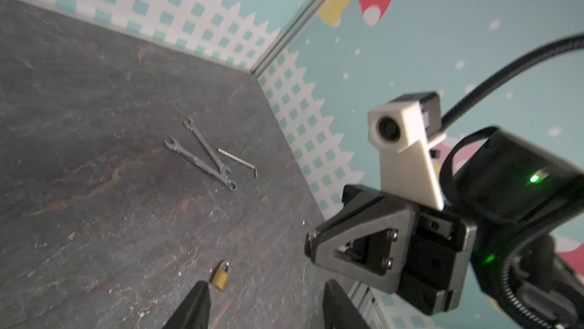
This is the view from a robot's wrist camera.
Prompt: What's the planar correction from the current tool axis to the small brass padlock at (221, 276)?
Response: 68 millimeters left, then 230 millimeters down.

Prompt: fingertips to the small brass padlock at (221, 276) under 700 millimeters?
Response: Yes.

